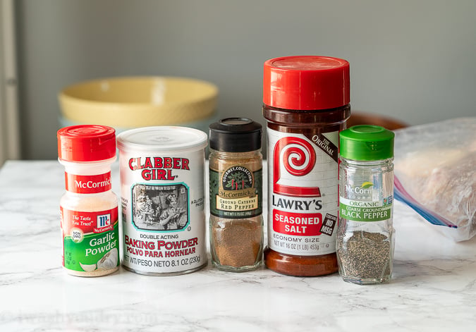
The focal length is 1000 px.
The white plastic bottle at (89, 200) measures 0.043 m across.
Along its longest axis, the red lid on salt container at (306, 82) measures 0.064 m.
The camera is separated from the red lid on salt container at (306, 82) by 0.734 m.
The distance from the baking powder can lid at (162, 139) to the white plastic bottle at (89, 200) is 0.074 m.
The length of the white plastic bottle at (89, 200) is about 0.113 m.
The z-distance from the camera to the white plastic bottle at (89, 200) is 0.758 m.
